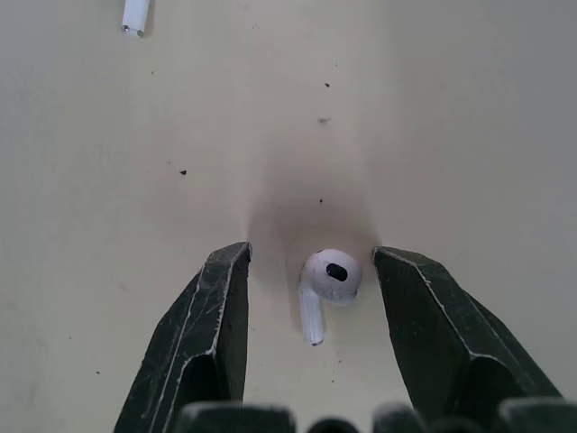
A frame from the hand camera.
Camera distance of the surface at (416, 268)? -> 3.1 inches
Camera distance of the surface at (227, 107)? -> 4.2 inches
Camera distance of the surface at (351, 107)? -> 4.2 inches
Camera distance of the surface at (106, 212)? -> 4.3 inches
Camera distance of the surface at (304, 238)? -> 4.3 inches
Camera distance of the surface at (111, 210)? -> 4.3 inches
